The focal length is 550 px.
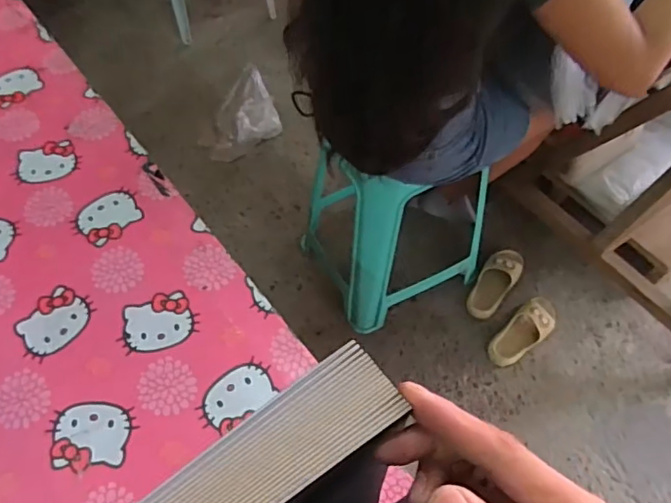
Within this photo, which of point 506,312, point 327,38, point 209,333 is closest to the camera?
point 209,333

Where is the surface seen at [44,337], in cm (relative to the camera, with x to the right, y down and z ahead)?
(-34.6, 10.2, 65.2)

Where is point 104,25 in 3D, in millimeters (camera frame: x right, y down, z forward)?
(-977, -956, 2319)

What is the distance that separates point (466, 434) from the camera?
217mm

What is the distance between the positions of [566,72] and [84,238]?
79.7 centimetres

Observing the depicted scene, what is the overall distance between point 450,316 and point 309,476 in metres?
1.406

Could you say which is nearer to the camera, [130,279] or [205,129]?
[130,279]

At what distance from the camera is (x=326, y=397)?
0.739 feet

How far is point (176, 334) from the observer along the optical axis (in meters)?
0.649

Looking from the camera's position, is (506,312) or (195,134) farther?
(195,134)

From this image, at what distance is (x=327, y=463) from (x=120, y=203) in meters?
0.630

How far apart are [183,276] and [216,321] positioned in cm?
7.8

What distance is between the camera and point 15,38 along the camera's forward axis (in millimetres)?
949

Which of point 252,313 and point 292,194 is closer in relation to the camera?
point 252,313

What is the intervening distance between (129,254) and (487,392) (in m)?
1.108

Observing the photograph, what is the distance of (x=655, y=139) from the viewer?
1.650 m

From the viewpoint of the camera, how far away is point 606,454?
4.650 feet

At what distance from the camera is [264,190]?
184.6cm

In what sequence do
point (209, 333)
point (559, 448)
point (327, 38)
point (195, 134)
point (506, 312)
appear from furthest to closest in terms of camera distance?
point (195, 134) > point (506, 312) > point (559, 448) > point (327, 38) > point (209, 333)

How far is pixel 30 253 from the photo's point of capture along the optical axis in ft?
2.354

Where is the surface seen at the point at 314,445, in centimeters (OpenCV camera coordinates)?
(-0.8, 7.7, 21.7)

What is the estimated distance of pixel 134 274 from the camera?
0.694 m

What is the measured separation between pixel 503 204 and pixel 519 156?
397 millimetres
